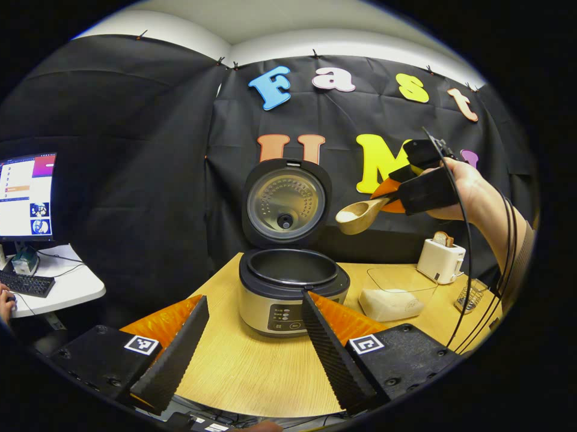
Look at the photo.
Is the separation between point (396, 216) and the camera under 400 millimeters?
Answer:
No
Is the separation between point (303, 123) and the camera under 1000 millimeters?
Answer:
Yes
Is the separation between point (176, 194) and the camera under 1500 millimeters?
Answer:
Yes
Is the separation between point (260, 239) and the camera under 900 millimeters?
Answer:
Yes
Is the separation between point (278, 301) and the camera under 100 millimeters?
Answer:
No
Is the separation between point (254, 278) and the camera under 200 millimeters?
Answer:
No
